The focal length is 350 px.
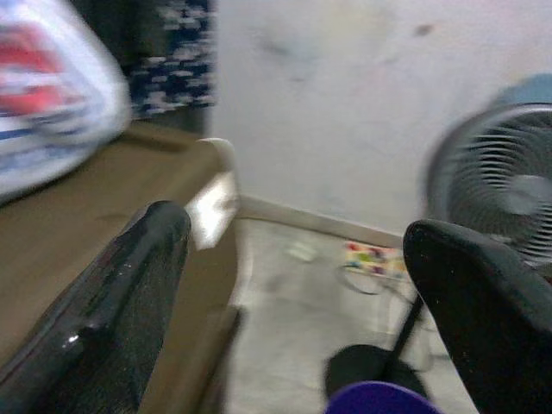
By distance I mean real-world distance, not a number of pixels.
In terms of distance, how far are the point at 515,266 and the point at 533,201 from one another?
1.852ft

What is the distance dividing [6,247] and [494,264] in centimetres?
28.2

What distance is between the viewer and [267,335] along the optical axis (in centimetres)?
98.7

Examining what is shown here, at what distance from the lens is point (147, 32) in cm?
74.2

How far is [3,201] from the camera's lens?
0.271m

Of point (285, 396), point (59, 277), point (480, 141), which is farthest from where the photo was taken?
point (285, 396)

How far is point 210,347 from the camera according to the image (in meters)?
0.366

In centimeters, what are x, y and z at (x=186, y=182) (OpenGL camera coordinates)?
(-8.6, 2.4, -32.7)

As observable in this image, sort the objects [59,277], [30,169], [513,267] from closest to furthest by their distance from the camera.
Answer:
[513,267], [59,277], [30,169]

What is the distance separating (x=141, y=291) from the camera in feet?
0.217

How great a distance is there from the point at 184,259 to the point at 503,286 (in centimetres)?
7.9

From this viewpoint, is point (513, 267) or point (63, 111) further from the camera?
point (63, 111)

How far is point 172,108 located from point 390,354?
0.865 metres

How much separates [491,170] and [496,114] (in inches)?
3.21

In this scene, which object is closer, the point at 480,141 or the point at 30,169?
the point at 30,169

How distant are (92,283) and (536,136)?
0.596 metres

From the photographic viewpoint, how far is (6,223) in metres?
0.257

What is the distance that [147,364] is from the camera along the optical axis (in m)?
0.075

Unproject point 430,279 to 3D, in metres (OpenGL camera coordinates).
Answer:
(0.039, -0.019, -0.090)

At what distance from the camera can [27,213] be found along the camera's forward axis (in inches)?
10.66

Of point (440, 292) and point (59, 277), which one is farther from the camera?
point (59, 277)

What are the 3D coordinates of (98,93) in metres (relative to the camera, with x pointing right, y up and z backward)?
(-0.176, 0.112, -0.341)

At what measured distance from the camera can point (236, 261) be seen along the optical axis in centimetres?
44.7
